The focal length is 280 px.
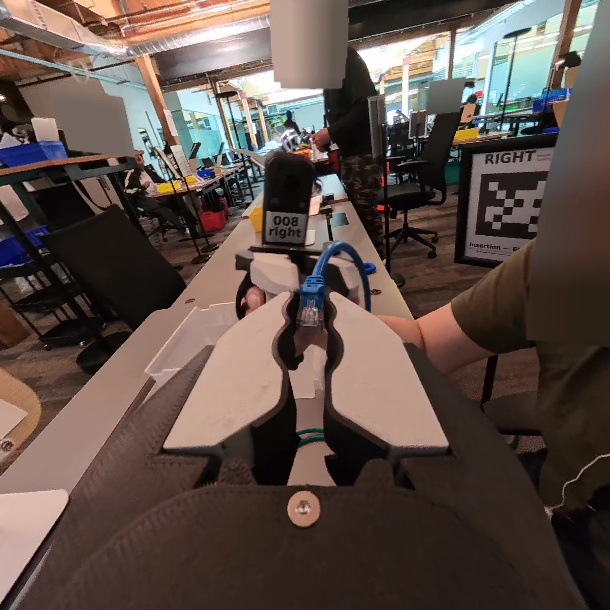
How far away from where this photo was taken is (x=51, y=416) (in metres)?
1.602

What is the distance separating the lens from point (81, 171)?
2.100 m

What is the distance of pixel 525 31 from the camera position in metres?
4.566

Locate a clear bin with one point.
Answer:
(182, 342)

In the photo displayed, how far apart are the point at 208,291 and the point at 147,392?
0.508 metres

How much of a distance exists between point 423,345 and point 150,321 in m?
0.774

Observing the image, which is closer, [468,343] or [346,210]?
[468,343]

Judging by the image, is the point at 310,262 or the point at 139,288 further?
the point at 139,288

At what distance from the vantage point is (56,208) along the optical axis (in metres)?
2.525

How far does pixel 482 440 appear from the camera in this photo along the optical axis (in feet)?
0.204

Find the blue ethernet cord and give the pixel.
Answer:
(311, 299)

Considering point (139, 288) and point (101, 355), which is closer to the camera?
point (139, 288)

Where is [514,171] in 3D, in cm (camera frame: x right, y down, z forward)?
(46.4, -29.4, 60.9)

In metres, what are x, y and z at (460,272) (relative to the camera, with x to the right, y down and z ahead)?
(1.240, -0.250, 2.167)

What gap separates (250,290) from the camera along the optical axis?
233 millimetres

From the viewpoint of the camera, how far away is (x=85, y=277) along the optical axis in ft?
2.907

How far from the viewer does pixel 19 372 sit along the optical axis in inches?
81.50

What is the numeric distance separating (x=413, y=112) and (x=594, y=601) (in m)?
4.532

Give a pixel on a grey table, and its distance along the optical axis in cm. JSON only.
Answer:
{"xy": [89, 428], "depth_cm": 52.3}

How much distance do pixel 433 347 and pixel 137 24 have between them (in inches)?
277.96
